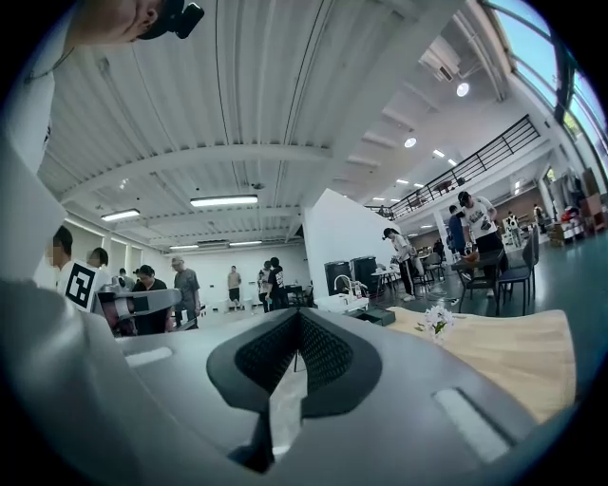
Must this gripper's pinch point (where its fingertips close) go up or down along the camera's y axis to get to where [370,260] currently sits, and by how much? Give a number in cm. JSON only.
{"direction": "down", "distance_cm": 46.2}

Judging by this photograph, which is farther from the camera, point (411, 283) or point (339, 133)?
point (411, 283)

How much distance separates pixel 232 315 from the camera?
179.21 inches

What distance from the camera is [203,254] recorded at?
5367 millimetres

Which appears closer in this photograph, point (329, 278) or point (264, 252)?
point (329, 278)

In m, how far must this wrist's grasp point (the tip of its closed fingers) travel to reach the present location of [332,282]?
3.28

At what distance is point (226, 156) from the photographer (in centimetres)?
152.4

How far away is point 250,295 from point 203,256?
2.55 meters

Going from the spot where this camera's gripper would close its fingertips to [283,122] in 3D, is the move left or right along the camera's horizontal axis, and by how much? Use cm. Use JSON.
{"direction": "left", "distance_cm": 21.0}

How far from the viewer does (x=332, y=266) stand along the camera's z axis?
129.50 inches

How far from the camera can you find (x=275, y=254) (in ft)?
19.93

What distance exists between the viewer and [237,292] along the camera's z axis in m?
5.41

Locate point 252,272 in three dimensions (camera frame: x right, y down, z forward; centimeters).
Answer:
(-206.6, 133.9, 570.9)

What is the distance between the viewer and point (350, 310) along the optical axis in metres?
1.54

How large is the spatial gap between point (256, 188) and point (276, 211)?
5.117 ft

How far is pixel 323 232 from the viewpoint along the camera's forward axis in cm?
376.5

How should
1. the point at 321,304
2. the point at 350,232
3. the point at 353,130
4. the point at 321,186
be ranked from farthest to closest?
1. the point at 350,232
2. the point at 321,186
3. the point at 321,304
4. the point at 353,130

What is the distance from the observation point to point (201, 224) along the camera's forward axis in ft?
12.34

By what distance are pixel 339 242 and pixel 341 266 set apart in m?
0.83

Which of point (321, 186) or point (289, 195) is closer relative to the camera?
point (321, 186)

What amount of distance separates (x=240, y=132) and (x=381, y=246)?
4.71 meters

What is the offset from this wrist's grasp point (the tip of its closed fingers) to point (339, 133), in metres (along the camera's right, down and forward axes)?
(0.487, -1.434, 1.474)

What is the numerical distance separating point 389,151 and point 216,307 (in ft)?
35.53

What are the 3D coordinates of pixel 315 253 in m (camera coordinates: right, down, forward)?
(0.289, 0.287, 3.065)

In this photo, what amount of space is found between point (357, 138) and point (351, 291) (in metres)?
1.92

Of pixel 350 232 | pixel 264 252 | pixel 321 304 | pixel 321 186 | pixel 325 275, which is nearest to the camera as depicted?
pixel 321 304

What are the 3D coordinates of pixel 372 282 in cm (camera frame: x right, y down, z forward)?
(177.0, 105.3, 334.2)
